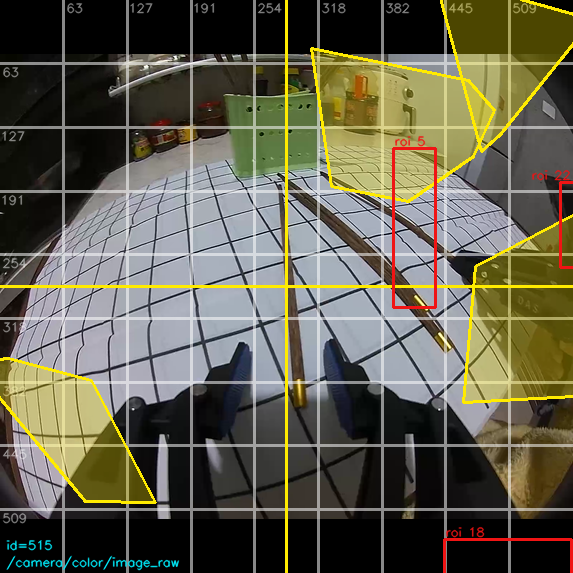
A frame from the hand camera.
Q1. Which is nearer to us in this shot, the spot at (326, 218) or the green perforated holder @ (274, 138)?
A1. The spot at (326, 218).

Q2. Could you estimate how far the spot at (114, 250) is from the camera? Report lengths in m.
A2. Approximately 0.200m.

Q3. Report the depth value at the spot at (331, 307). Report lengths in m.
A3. Approximately 0.150m.

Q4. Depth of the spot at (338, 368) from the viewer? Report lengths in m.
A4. Approximately 0.094m.

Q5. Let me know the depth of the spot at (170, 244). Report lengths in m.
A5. Approximately 0.198m.

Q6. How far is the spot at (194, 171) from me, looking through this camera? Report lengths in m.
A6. Approximately 0.337m.

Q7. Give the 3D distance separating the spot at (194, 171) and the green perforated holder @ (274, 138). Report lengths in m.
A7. Approximately 0.171m.

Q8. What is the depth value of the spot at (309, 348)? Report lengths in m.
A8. Approximately 0.132m.

